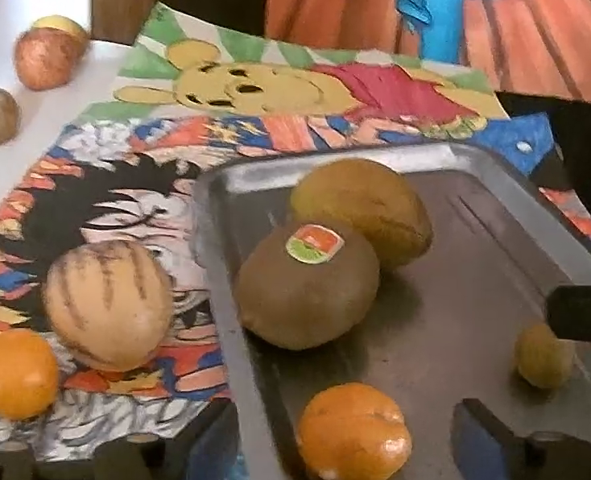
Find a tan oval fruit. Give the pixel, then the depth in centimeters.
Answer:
[362, 211], 27.2 centimeters

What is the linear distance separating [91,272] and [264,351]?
0.078 m

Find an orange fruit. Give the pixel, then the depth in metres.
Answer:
(354, 434), 0.184 metres

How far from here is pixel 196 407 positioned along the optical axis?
21.8 cm

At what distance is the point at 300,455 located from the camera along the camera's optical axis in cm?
20.3

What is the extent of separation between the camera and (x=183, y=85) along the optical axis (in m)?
0.534

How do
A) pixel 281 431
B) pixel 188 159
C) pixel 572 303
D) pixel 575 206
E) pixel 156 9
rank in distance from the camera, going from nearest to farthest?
pixel 572 303, pixel 281 431, pixel 575 206, pixel 188 159, pixel 156 9

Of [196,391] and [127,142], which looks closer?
[196,391]

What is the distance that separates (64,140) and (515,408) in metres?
0.356

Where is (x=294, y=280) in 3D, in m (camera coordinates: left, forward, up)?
(0.000, 0.228, -0.016)

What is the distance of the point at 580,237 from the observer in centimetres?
30.3

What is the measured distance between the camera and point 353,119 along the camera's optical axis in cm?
43.2

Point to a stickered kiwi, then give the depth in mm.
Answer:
(308,283), 228 mm

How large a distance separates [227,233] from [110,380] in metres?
0.118

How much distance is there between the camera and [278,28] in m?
0.834

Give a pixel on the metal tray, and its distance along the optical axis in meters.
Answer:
(510, 223), 0.337 meters

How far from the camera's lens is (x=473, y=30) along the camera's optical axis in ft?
2.796

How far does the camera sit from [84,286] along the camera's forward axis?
8.24 inches

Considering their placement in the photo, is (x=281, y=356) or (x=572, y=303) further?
(x=281, y=356)

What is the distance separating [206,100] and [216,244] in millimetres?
245

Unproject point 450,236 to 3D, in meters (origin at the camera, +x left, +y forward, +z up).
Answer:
(-0.086, 0.327, 0.002)
